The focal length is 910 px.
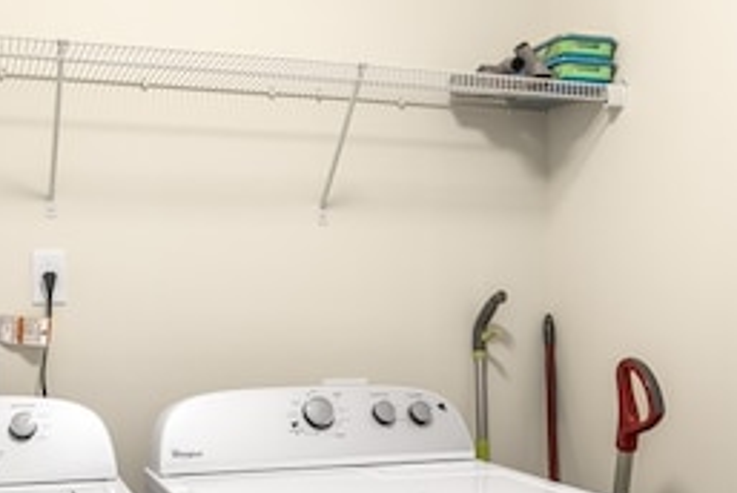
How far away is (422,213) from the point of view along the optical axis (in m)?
2.54

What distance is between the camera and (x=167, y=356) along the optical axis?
2.23 metres

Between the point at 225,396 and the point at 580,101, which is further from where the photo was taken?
the point at 580,101

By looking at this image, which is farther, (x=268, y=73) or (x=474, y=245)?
(x=474, y=245)

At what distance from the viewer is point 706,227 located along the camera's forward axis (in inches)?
83.4

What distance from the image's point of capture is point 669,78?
2247 mm

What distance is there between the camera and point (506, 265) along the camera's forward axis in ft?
8.63

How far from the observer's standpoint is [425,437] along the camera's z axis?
2188 mm

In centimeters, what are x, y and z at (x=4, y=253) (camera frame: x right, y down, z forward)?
(-86, 2, 210)

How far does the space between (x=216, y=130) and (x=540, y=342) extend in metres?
1.09

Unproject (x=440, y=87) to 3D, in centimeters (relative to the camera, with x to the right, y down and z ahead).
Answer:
(17, -39, 234)

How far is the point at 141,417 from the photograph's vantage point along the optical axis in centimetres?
219

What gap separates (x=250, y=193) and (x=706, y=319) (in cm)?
112

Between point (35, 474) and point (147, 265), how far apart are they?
2.04 feet

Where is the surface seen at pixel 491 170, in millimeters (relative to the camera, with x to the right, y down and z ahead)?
(338, -208, 2635)

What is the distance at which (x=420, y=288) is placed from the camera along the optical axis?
8.28ft

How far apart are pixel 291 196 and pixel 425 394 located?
62 centimetres

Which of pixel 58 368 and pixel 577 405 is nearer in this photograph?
pixel 58 368

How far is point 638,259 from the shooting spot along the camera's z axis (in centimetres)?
232

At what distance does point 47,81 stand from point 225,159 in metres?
0.47

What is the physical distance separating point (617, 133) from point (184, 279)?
1156mm
